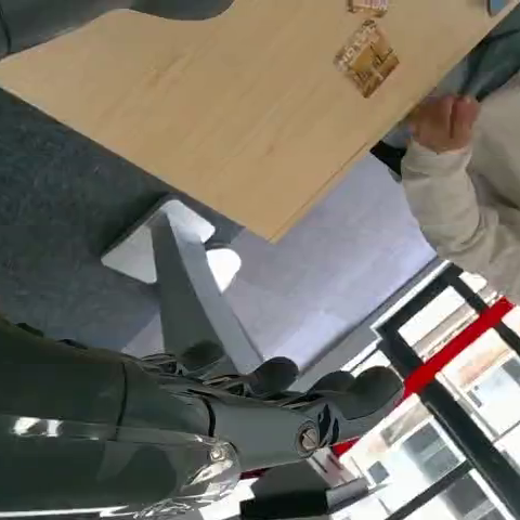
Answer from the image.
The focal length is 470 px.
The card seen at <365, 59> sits 50cm from the camera.
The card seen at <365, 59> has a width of 5cm.
